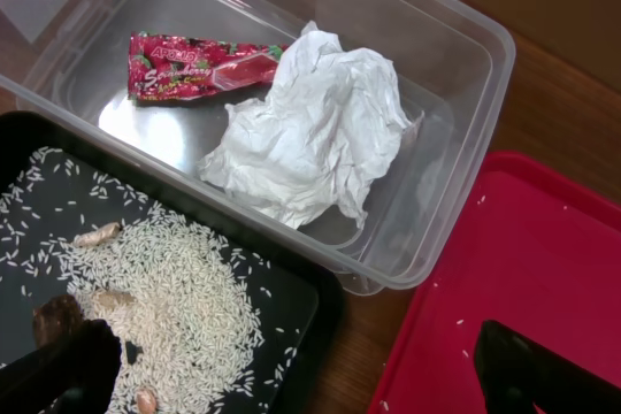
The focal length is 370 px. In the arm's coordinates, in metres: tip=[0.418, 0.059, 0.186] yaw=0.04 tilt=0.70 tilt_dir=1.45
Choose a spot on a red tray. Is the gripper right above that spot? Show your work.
Red tray: at (551, 266)
Spot straight below the gripper: (261, 310)
Gap right in the picture ≈ 0.249 m
Gap up in the picture ≈ 0.037 m
Picture right, in the arm's axes = (cos(yaw), sin(yaw)) = (cos(0.04), sin(0.04)) = (0.999, 0.040)
Picture up, in the arm's axes = (-sin(yaw), cos(yaw)) = (-0.040, 0.999)
Move = gap right · picture right + gap up · picture up = 0.249 · (0.999, 0.040) + 0.037 · (-0.040, 0.999) = (0.247, 0.047) m
Goal = tip + move = (0.418, 0.059) + (0.247, 0.047) = (0.665, 0.106) m
Length of the move = √(0.247² + 0.047²) = 0.251 m
Lined up (within 0.02 m)? 0.251 ≥ 0.02, so no
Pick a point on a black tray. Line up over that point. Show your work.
Black tray: at (303, 309)
Spot straight below the gripper: (261, 310)
Gap right in the picture ≈ 0.032 m
Gap up in the picture ≈ 0.001 m
Picture right, in the arm's axes = (cos(yaw), sin(yaw)) = (cos(0.04), sin(0.04)) = (0.999, 0.040)
Picture up, in the arm's axes = (-sin(yaw), cos(yaw)) = (-0.040, 0.999)
Move = gap right · picture right + gap up · picture up = 0.032 · (0.999, 0.040) + 0.001 · (-0.040, 0.999) = (0.032, 0.002) m
Goal = tip + move = (0.418, 0.059) + (0.032, 0.002) = (0.450, 0.061) m
Length of the move = √(0.032² + 0.002²) = 0.032 m
Already lined up (within 0.02 m)? 0.032 ≥ 0.02, so no
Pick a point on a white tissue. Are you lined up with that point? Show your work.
White tissue: at (308, 147)
Spot straight below the gripper: (261, 310)
Gap right in the picture ≈ 0.029 m
Gap up in the picture ≈ 0.114 m
Picture right, in the arm's axes = (cos(yaw), sin(yaw)) = (cos(0.04), sin(0.04)) = (0.999, 0.040)
Picture up, in the arm's axes = (-sin(yaw), cos(yaw)) = (-0.040, 0.999)
Move = gap right · picture right + gap up · picture up = 0.029 · (0.999, 0.040) + 0.114 · (-0.040, 0.999) = (0.024, 0.115) m
Goal = tip + move = (0.418, 0.059) + (0.024, 0.115) = (0.442, 0.174) m
Length of the move = √(0.024² + 0.115²) = 0.117 m
Lined up (within 0.02 m)? 0.117 ≥ 0.02, so no
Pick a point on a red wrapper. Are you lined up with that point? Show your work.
Red wrapper: at (183, 68)
Spot straight below the gripper: (261, 310)
Gap right in the picture ≈ -0.069 m
Gap up in the picture ≈ 0.190 m
Picture right, in the arm's axes = (cos(yaw), sin(yaw)) = (cos(0.04), sin(0.04)) = (0.999, 0.040)
Picture up, in the arm's axes = (-sin(yaw), cos(yaw)) = (-0.040, 0.999)
Move = gap right · picture right + gap up · picture up = -0.069 · (0.999, 0.040) + 0.190 · (-0.040, 0.999) = (-0.077, 0.187) m
Goal = tip + move = (0.418, 0.059) + (-0.077, 0.187) = (0.341, 0.246) m
Length of the move = √((-0.077)² + 0.187²) = 0.202 m
Lined up (within 0.02 m)? 0.202 ≥ 0.02, so no
